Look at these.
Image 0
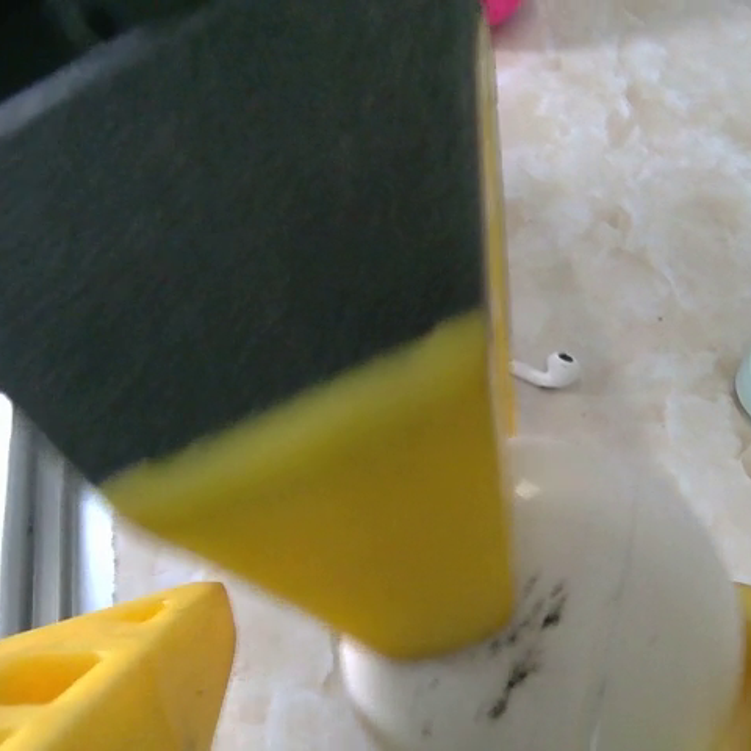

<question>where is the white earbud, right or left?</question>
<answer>right</answer>
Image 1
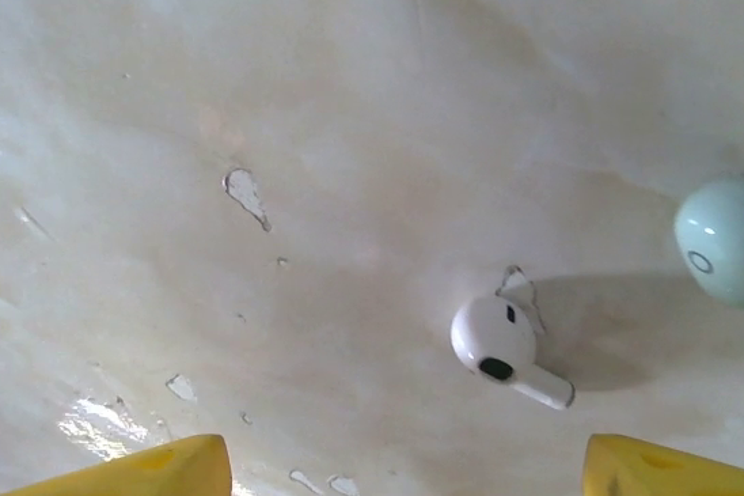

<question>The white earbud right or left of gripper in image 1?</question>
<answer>right</answer>
